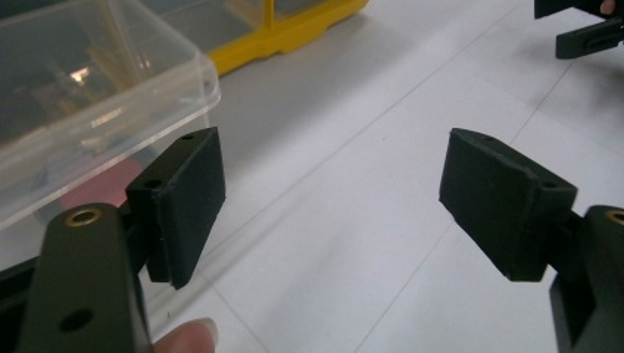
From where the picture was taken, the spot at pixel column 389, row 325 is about 171 mm away.
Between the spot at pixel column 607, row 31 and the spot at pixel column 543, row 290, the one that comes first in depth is the spot at pixel column 543, row 290.
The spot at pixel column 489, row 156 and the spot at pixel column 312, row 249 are 125 mm apart.
